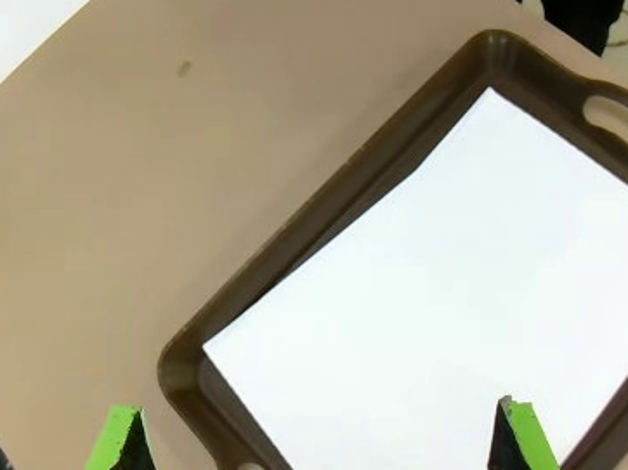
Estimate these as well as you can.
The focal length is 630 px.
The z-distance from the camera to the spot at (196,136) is 0.541 m.
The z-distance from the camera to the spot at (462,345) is 0.441 m.
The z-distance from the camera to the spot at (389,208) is 0.481 m.
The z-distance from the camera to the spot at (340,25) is 0.546 m.
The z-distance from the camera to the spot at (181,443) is 0.463 m.
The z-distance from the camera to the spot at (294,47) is 0.549 m.
